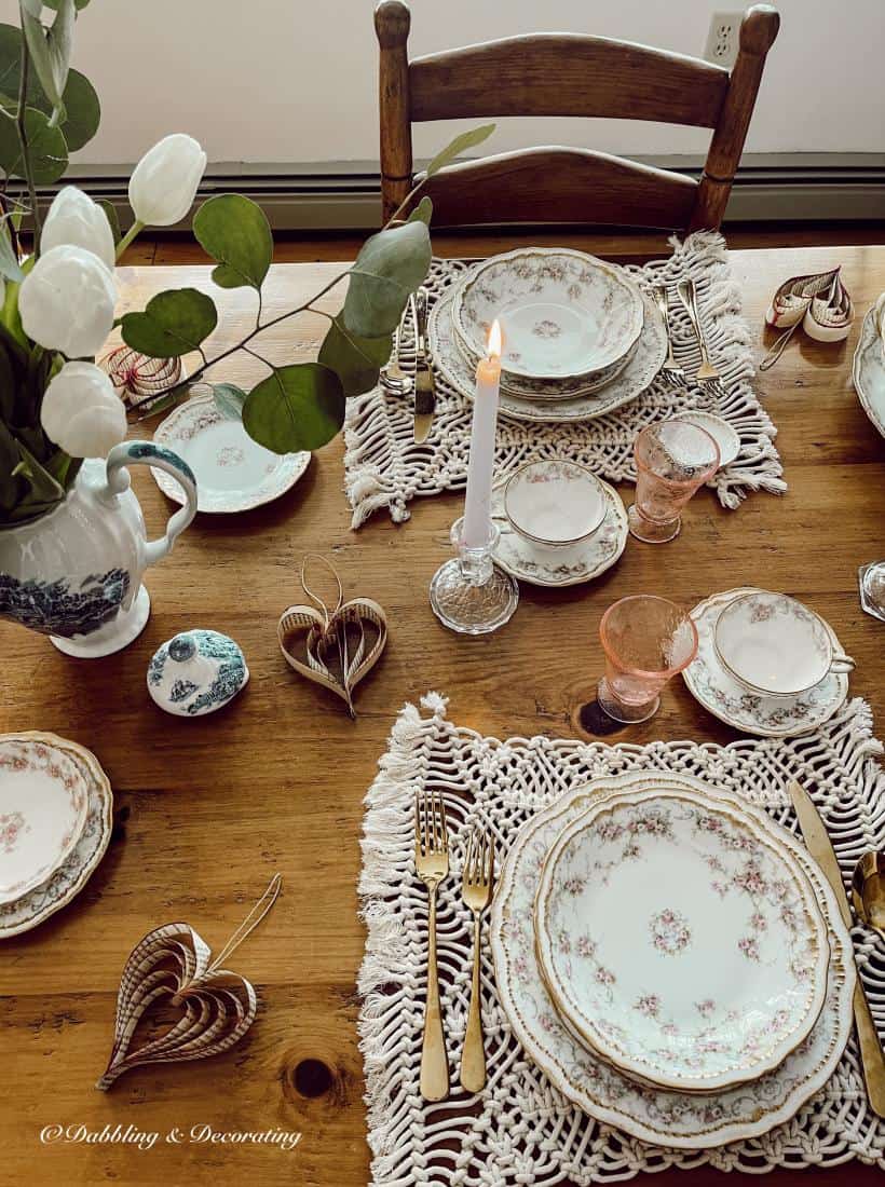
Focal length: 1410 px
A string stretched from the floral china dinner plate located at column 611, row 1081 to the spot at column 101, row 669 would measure 50.1cm.
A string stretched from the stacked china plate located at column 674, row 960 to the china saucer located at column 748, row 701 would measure 21.9cm.
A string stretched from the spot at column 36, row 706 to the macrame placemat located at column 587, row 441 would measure 52.5cm.
